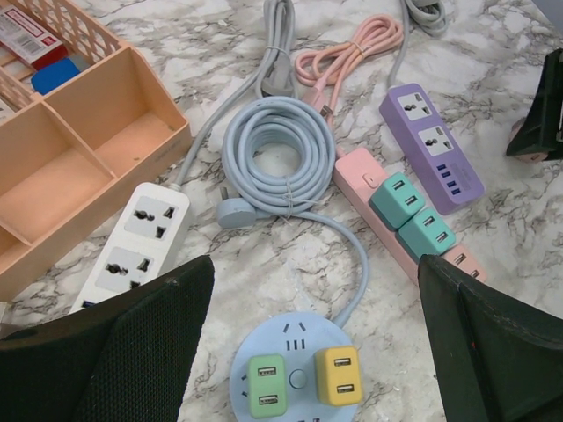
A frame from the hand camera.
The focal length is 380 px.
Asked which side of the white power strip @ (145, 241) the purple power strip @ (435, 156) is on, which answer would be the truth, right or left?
Right.
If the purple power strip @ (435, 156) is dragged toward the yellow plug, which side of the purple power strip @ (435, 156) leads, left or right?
Left.
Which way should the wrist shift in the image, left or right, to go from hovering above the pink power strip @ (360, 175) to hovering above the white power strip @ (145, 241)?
Left.
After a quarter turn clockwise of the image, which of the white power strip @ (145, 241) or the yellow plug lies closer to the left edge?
The yellow plug.
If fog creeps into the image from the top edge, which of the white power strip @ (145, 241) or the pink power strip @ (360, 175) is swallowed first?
The pink power strip.
